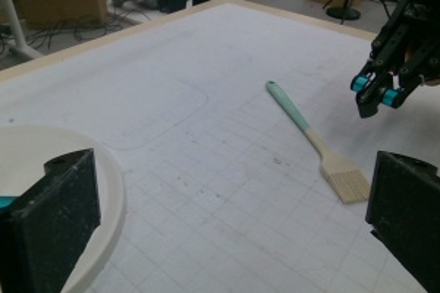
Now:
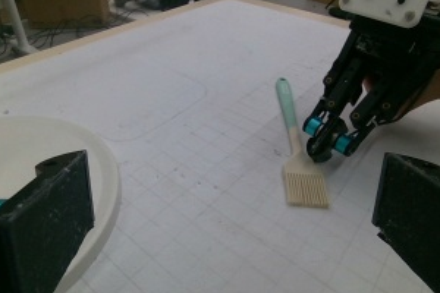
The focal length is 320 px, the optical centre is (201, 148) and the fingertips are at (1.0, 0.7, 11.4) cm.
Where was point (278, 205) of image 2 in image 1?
[279, 214]
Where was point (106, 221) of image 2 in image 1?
[113, 231]
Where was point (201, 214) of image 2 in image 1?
[204, 223]
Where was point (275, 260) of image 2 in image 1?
[276, 267]
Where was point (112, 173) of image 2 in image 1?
[117, 182]
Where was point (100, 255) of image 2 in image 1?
[107, 264]
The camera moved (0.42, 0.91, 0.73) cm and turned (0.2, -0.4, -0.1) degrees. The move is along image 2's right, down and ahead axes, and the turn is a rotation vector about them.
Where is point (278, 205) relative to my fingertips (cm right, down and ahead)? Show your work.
In image 1: (279, 214)
Lens distortion: small
With the camera's turn undone = (279, 214) rotated by (-0.2, 0.4, 0.1) degrees = (281, 215)
Shift in y = 215 - 205 = 10 px
Pixels from centre = 215 - 148 = 67 px
Depth = (focal length * move down - pixels from centre * move ahead) / shift = (320 * 0.91 - 67 * 0.73) / 10 = (291.2 - 48.91) / 10 = 242.29 / 10 = 24.2 cm
Right of the camera = (x - centre x) * depth / focal length = (278 - 201) * 24.2 / 320 = 5.8 cm
Down from the camera = (y - centre y) * depth / focal length = (205 - 148) * 24.2 / 320 = 4.3 cm
From the fingertips = (right, down, depth) - fingertips = (5.8, 4.3, 24.2) - (1.0, 0.7, 11.4) = (4.8, 3.6, 12.8) cm
Is that point where the fingertips would close? no
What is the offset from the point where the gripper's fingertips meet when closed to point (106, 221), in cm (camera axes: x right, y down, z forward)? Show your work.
In image 1: (113, 231)
Lens distortion: small
With the camera's turn undone = (113, 231) rotated by (-0.2, 0.4, 0.1) degrees = (115, 232)
Shift in y = 232 - 221 = 11 px
Pixels from centre = 232 - 148 = 84 px
Depth = (focal length * move down - pixels from centre * move ahead) / shift = (320 * 0.91 - 84 * 0.73) / 11 = (291.2 - 61.32) / 11 = 229.88 / 11 = 20.9 cm
Right of the camera = (x - centre x) * depth / focal length = (106 - 201) * 20.9 / 320 = -6.2 cm
Down from the camera = (y - centre y) * depth / focal length = (221 - 148) * 20.9 / 320 = 4.8 cm
From the fingertips = (right, down, depth) - fingertips = (-6.2, 4.8, 20.9) - (1.0, 0.7, 11.4) = (-7.2, 4.1, 9.5) cm
Is that point where the fingertips would close? no
